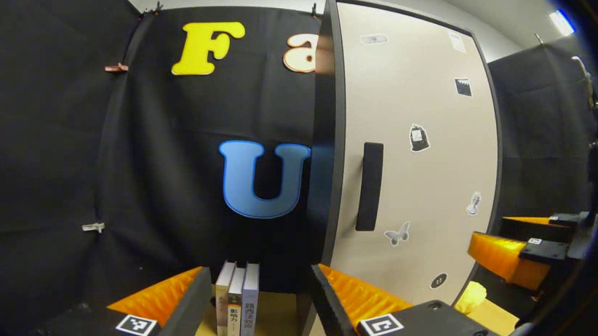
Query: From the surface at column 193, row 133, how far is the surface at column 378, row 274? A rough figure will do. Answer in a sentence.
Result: I'd say 0.76 m.
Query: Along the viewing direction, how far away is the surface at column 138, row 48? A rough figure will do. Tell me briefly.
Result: About 0.70 m from the camera.
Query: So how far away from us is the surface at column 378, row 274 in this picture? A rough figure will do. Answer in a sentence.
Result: The depth is 0.37 m.
